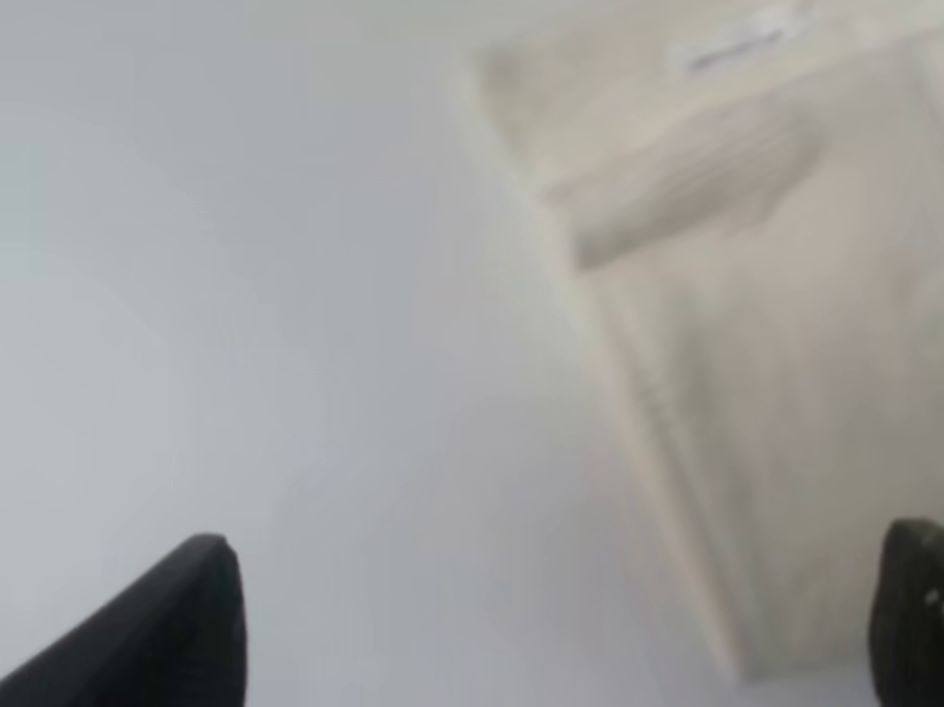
Fingertips to the cream towel located at (800, 339), what's the distance?
a. 10.2 cm
b. 18.3 cm
a
